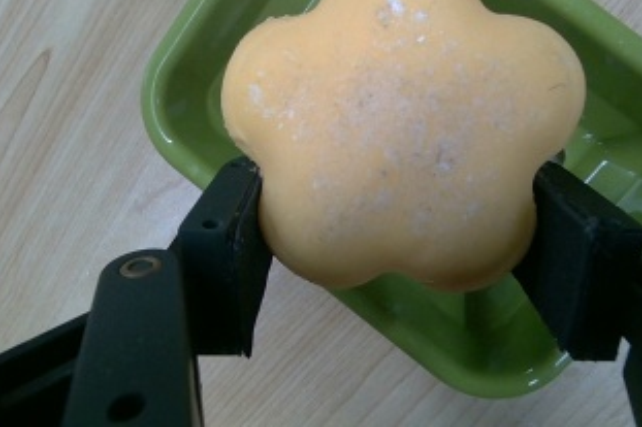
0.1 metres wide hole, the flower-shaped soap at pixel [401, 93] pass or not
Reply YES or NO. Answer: YES
